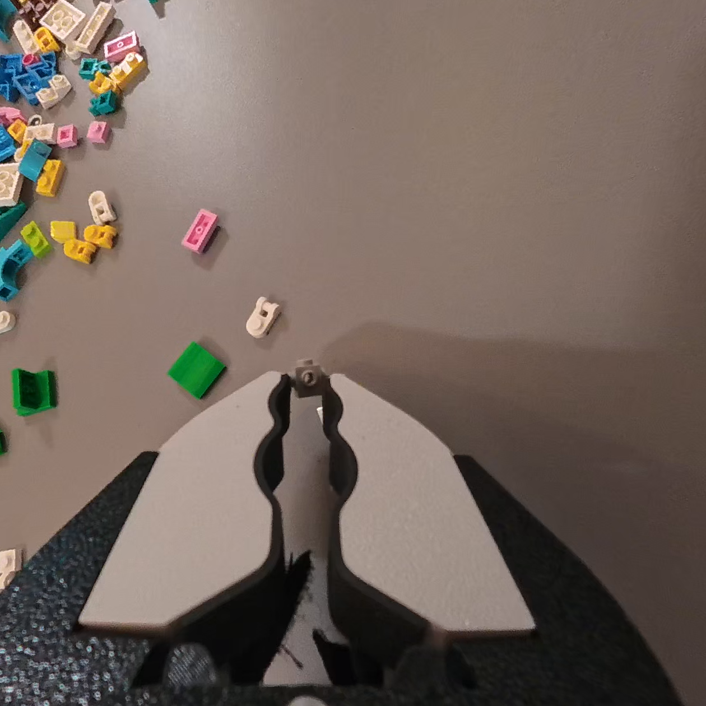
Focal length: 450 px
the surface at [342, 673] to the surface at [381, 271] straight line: 13 cm
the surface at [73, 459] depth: 16 cm
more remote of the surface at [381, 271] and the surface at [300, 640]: The surface at [381, 271]
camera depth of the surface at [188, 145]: 20 cm
